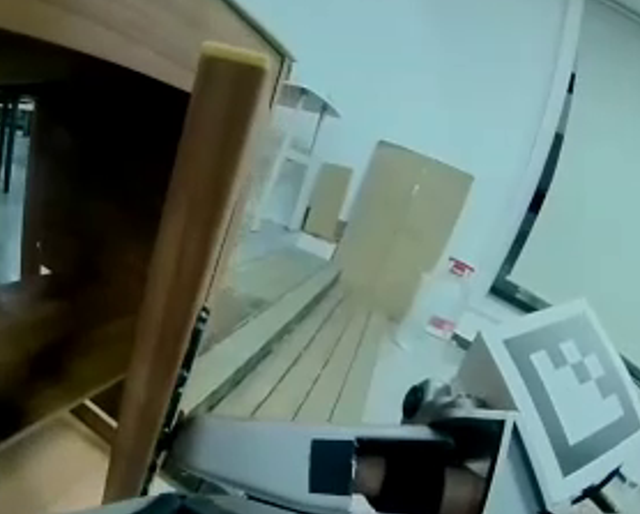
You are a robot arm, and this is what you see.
the spot at (40,268) or the spot at (484,215) nearer to camera
Reply in plain English. That would be the spot at (40,268).
the spot at (321,298) or the spot at (357,349) nearer to camera
Reply in plain English. That would be the spot at (357,349).
the spot at (357,127) or the spot at (489,434) nearer to camera
Reply in plain English. That would be the spot at (489,434).
Straight-line distance, the spot at (357,349) to the spot at (413,157)? Reply in plain English. Close to 1.32 m.
What's the camera depth reading for the spot at (413,157)? Reply in plain English. 2.25 m.
How far apart, point to point, are the spot at (321,298) and the spot at (40,268)? Reply in plain English. approx 1.38 m
